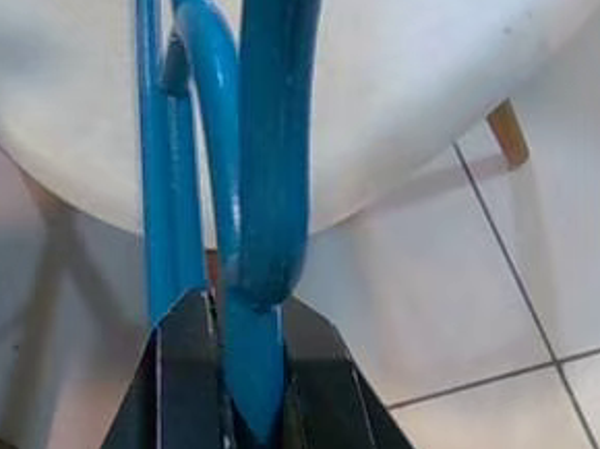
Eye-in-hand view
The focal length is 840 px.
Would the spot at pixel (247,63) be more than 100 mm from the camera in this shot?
no

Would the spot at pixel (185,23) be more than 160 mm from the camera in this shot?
no

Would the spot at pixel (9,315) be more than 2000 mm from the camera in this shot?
no

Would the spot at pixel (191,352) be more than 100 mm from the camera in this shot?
no

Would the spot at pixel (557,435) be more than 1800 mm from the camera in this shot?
no

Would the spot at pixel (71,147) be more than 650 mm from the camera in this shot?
no

